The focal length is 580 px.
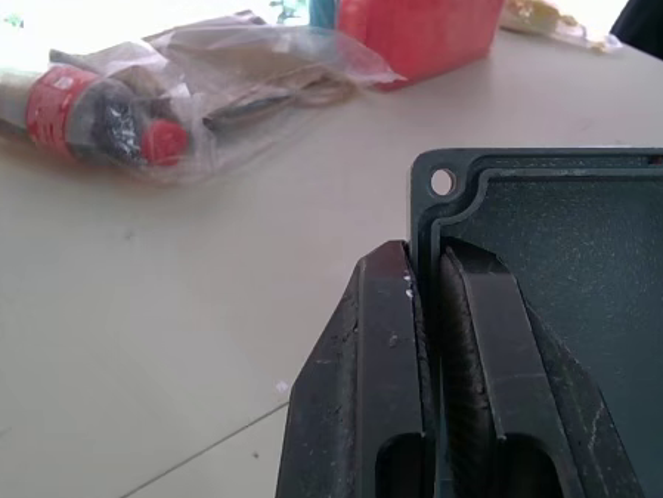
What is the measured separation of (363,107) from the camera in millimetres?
504

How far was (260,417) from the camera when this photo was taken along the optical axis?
0.267 meters

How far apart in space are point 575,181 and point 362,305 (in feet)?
0.172

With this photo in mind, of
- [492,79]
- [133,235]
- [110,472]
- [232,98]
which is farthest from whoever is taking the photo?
[492,79]

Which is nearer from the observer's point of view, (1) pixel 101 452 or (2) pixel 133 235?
(1) pixel 101 452

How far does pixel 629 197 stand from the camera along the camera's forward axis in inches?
3.97

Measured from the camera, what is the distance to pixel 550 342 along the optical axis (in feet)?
0.223

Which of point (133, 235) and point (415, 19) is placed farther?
point (415, 19)

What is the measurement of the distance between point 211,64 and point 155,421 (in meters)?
0.298

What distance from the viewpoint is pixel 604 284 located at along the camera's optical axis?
0.103 m

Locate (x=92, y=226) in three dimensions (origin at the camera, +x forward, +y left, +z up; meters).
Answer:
(0.362, 0.146, 0.014)

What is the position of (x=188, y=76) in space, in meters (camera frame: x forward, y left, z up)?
(0.444, 0.110, 0.133)

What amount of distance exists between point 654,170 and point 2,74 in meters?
0.432

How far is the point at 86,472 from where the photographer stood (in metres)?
0.246

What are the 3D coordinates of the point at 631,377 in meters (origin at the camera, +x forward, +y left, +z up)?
(0.105, -0.055, -0.024)

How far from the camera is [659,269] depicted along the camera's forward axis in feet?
0.335

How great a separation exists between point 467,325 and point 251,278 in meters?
0.269

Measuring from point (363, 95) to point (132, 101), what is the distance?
0.714 feet

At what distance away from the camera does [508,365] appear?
0.064 meters

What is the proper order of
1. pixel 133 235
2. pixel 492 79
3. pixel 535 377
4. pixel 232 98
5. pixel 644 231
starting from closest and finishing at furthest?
pixel 535 377, pixel 644 231, pixel 133 235, pixel 232 98, pixel 492 79

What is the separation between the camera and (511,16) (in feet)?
2.079

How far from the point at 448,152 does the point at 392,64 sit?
0.421m

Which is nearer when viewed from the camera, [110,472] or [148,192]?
[110,472]
